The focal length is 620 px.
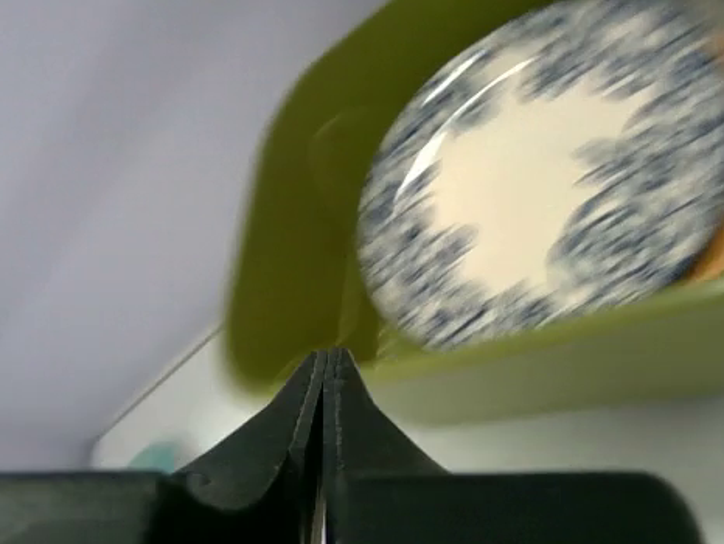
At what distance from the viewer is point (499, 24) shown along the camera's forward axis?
444 mm

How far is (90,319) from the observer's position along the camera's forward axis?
80.9 cm

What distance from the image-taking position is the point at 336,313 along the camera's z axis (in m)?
0.462

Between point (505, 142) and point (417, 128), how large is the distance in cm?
6.3

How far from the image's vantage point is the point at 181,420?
30.99 inches

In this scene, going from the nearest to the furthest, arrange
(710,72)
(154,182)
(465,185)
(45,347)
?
1. (710,72)
2. (465,185)
3. (154,182)
4. (45,347)

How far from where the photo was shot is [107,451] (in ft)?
3.049

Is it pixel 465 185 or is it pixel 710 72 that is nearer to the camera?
pixel 710 72

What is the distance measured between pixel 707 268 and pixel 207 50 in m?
0.442

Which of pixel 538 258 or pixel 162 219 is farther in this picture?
pixel 162 219

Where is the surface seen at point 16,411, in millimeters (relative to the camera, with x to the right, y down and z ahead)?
(-539, 217, 936)

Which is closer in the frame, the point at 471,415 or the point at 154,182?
the point at 471,415

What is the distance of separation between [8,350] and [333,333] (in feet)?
2.022

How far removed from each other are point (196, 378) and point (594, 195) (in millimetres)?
612

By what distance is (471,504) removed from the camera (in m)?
0.033

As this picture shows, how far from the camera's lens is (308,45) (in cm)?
55.0

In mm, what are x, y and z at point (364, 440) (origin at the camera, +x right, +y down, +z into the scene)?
(0, 24, 88)

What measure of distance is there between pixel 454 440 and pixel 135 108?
41.7 cm

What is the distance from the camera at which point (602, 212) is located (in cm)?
31.7

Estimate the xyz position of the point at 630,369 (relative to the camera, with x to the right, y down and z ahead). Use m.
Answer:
(0.125, 0.045, 0.287)

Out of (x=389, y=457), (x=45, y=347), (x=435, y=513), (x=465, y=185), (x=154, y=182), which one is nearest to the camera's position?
(x=435, y=513)

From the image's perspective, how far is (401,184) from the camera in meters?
0.400

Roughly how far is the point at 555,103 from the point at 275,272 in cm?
21.5
